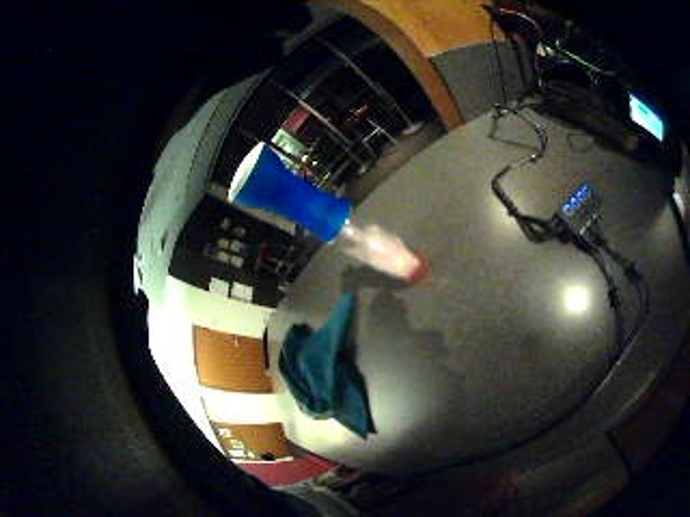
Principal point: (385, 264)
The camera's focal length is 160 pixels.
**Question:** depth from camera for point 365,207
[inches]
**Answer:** The camera is 18.1 inches from point 365,207.

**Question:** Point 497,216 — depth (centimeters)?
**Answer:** About 22.5 centimeters from the camera.

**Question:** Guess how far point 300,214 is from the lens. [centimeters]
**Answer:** Around 13.2 centimeters.

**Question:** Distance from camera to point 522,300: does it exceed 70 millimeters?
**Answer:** Yes

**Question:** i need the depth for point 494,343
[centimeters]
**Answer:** Roughly 17.7 centimeters.

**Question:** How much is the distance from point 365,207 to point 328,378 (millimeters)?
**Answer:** Roughly 455 millimeters.

